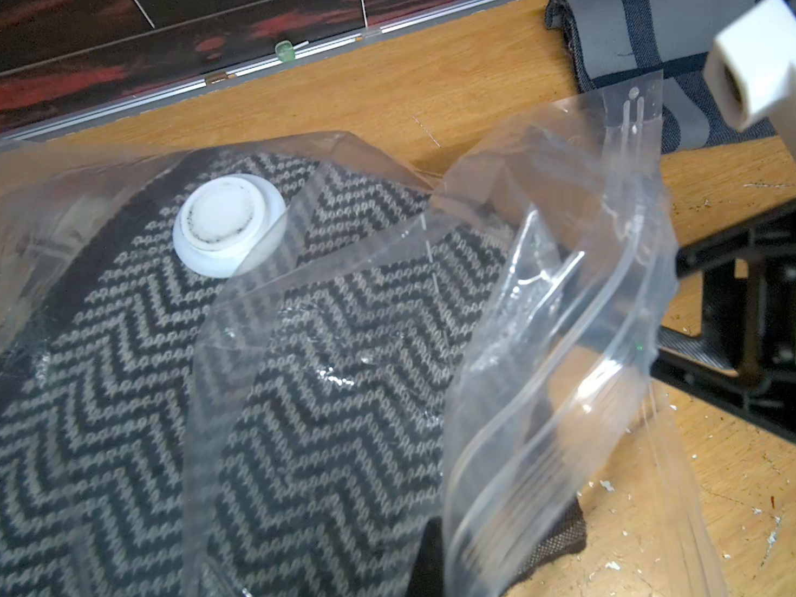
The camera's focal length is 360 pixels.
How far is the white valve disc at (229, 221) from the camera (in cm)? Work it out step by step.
Physical span ≈ 4.9 cm
Edge pixels: (229, 175), (229, 276)
Apparent span = 276 - 175 = 101 px
Distance from the camera = focal length · physical span / apparent span = 360 · 4.9 / 101 = 17.5 cm
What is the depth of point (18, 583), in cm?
12.6
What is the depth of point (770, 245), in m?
0.106
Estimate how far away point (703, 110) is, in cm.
35.9
